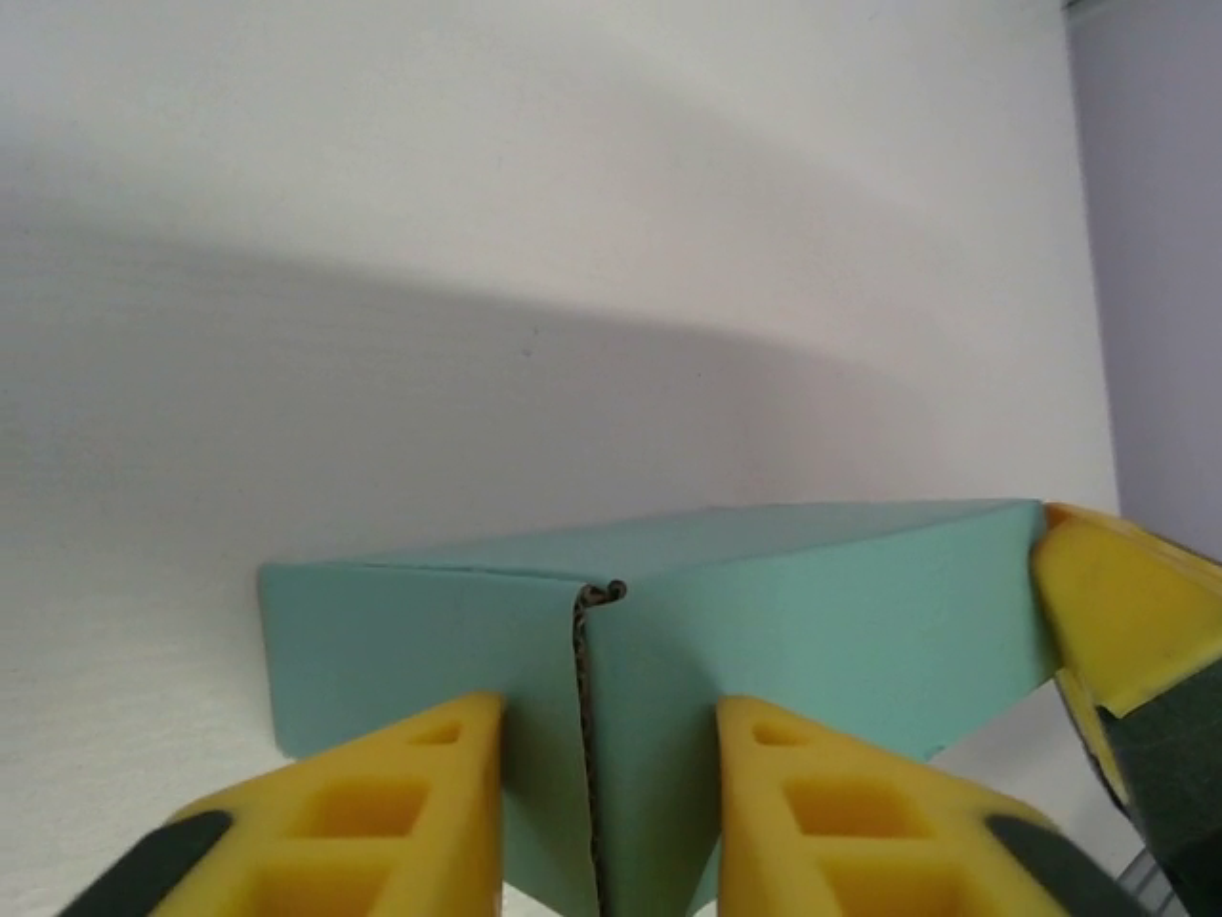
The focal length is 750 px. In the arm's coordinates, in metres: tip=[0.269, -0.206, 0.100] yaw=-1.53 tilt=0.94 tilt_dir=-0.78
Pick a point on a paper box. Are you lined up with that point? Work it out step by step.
Paper box: pixel (802, 612)
Going straight down, the gripper lands at: (620, 736)
Error right in the picture ≈ 0.024 m
Error up in the picture ≈ 0.014 m
Picture right, in the arm's axes = (cos(yaw), sin(yaw)) = (cos(-1.53), sin(-1.53)) = (0.041, -0.999)
Picture up, in the arm's axes = (-sin(yaw), cos(yaw)) = (0.999, 0.041)
Move = error right × picture right + error up × picture up = 0.024 × (0.041, -0.999) + 0.014 × (0.999, 0.041) = (0.015, -0.023) m
Target = tip + move = (0.269, -0.206) + (0.015, -0.023) = (0.284, -0.229) m
Length of the move = √(0.015² + (-0.023)²) = 0.027 m
Lined up (within 0.02 m)? 0.027 ≥ 0.02, so no
